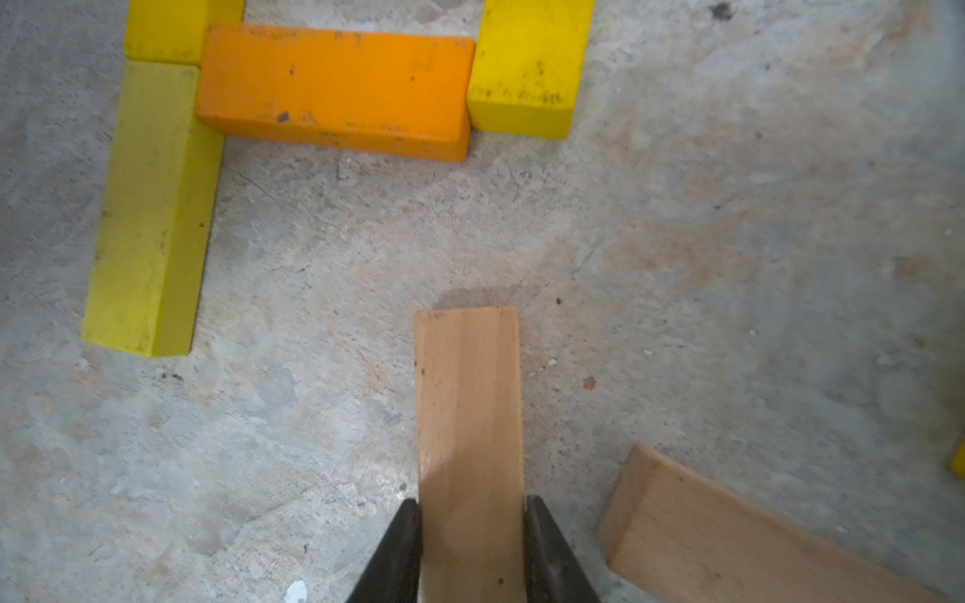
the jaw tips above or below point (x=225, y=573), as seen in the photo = above
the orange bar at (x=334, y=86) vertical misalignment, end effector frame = up by 10.1 centimetres
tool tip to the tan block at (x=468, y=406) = 2.9 centimetres
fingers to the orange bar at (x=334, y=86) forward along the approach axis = 5.8 centimetres
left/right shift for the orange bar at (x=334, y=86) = left by 4.1 centimetres
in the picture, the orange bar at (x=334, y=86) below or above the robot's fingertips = above
